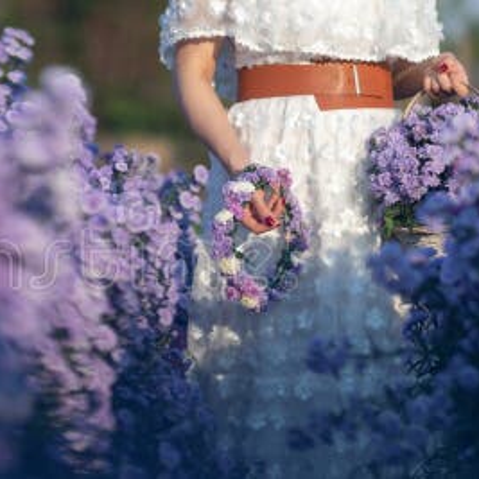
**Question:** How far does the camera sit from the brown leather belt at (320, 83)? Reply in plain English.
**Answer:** Close to 389 cm.

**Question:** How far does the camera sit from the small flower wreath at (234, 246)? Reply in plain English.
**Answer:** Close to 394 cm.

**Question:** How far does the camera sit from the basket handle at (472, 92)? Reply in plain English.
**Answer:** Close to 390 cm.

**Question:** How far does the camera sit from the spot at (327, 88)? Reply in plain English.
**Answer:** Close to 389 cm.

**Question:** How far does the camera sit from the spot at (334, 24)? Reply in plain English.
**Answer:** Close to 382 cm.

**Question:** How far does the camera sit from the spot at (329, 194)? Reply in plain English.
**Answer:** Close to 389 cm.

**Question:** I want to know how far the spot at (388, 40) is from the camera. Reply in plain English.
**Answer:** Around 387 cm.

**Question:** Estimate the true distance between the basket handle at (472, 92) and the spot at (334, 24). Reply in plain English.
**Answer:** Approximately 27 cm.

